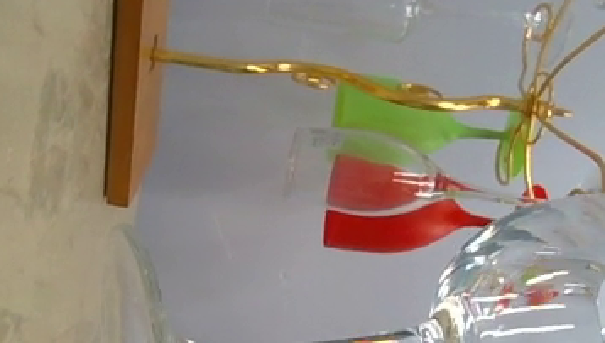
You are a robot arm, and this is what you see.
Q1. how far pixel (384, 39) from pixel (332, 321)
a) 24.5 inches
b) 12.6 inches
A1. b)

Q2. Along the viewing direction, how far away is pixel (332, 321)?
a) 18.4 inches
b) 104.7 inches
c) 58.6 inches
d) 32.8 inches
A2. d)

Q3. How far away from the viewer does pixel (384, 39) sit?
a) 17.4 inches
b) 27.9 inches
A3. b)

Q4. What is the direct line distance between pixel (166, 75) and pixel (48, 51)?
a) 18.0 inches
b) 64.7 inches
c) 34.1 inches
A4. a)

